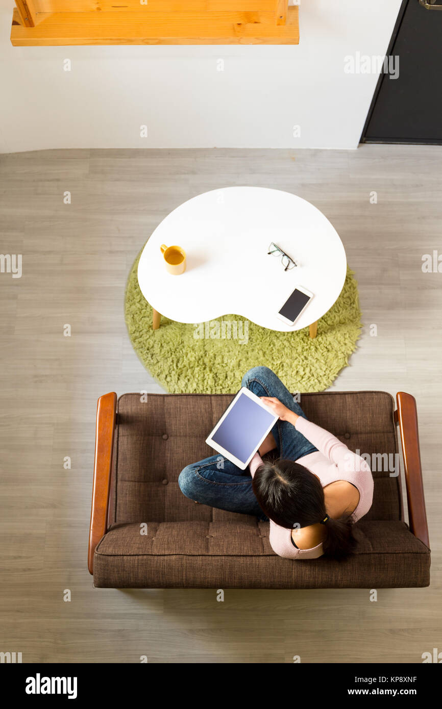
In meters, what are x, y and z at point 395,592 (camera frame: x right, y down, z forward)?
(0.78, 1.06, 2.34)

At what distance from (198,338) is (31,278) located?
95cm

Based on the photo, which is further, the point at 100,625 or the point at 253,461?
the point at 100,625

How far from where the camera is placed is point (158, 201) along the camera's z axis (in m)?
2.89

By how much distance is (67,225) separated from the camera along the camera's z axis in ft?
9.34

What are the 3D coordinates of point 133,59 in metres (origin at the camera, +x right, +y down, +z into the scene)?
(-0.41, -1.40, 2.50)

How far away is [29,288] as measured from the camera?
2738 millimetres

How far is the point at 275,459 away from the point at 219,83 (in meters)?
1.86

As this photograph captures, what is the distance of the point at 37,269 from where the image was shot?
9.11 feet

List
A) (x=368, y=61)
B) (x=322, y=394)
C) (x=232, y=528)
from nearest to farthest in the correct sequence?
(x=232, y=528)
(x=322, y=394)
(x=368, y=61)

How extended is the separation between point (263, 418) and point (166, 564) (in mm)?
620

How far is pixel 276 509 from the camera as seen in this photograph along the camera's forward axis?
1.53 m

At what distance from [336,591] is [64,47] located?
9.10 ft

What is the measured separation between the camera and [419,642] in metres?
2.29

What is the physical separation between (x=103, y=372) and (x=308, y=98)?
5.74 feet

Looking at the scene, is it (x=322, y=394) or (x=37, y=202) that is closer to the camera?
(x=322, y=394)

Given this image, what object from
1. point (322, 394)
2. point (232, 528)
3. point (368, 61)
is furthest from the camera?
point (368, 61)

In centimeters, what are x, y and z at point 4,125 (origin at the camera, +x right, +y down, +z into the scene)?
(-116, -123, 282)

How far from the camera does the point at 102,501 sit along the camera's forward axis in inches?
72.2

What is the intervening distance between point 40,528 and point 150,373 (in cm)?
87

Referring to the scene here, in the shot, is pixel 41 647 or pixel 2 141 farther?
pixel 2 141

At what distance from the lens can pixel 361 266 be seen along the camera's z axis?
279 centimetres

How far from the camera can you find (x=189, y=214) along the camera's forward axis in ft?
7.64
